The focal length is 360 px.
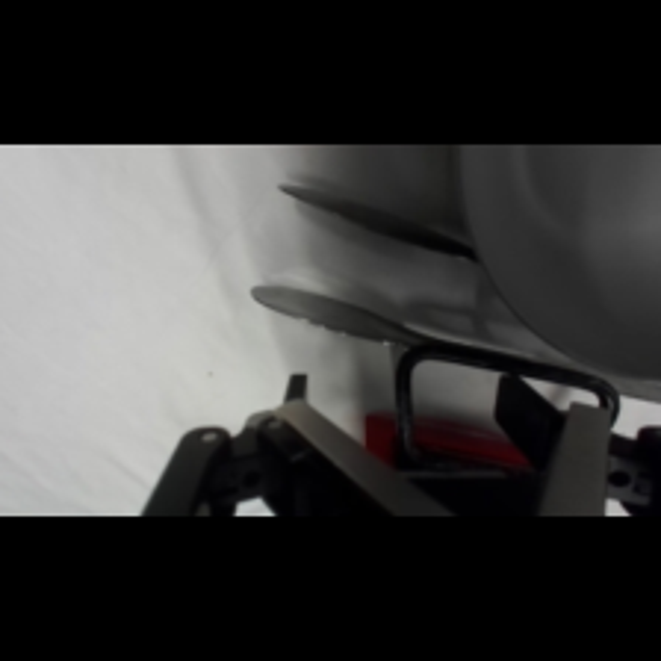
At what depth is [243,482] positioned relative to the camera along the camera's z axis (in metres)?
0.10

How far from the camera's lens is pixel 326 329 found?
0.20 metres

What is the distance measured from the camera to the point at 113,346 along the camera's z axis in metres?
0.22

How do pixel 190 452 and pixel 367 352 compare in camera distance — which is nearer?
pixel 190 452

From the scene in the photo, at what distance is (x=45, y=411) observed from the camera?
0.812 feet

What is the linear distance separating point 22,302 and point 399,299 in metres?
0.22

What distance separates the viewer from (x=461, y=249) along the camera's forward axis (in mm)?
173

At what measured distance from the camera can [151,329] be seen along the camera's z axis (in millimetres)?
212

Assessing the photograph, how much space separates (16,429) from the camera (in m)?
0.26

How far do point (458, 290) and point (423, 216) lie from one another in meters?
0.04

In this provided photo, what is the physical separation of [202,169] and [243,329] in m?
0.09

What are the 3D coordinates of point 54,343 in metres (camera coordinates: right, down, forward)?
(-0.174, 0.006, 0.224)

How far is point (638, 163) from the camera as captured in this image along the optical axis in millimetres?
151

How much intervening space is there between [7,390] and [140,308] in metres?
0.13

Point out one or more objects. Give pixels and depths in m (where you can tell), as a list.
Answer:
- red panel (444, 444)
- black loop handle (494, 358): 0.174 m

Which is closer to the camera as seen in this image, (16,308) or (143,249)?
(143,249)

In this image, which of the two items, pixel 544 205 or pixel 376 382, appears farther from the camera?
pixel 376 382

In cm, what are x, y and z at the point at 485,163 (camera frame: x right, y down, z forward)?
(6.3, -7.0, 14.6)
